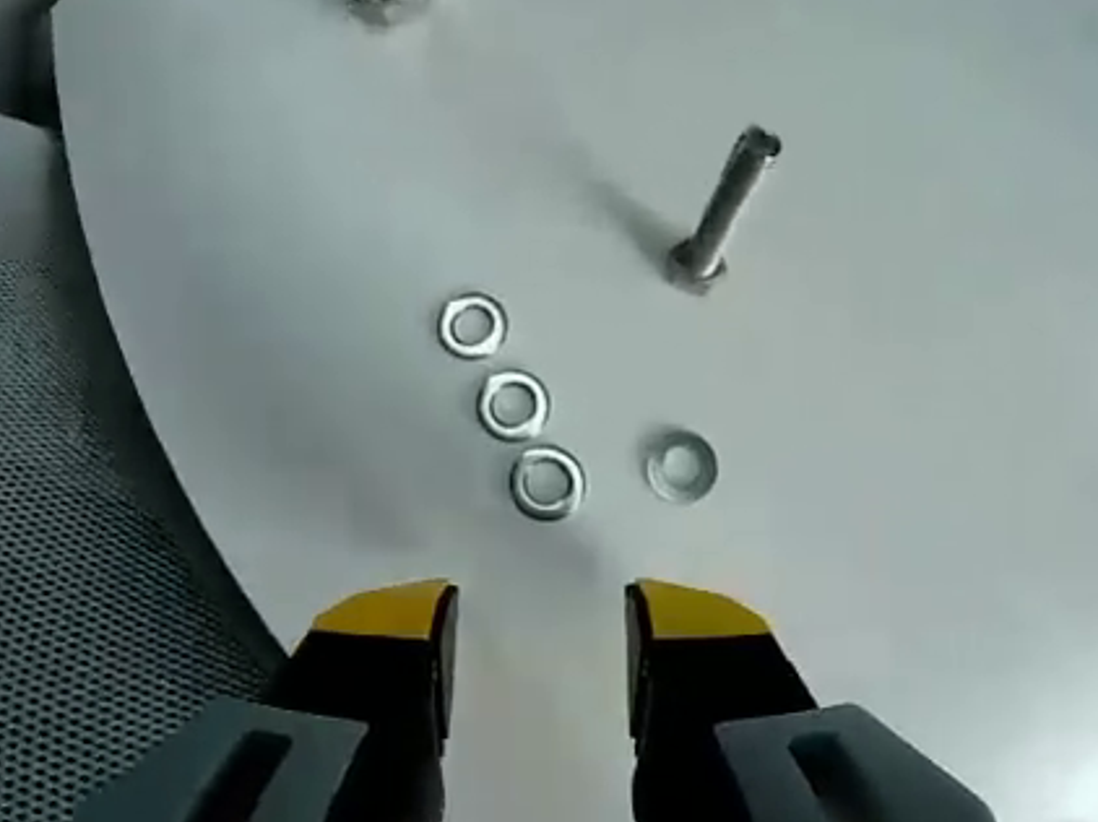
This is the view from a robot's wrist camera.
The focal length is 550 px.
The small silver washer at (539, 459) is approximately 1.8 cm in width.
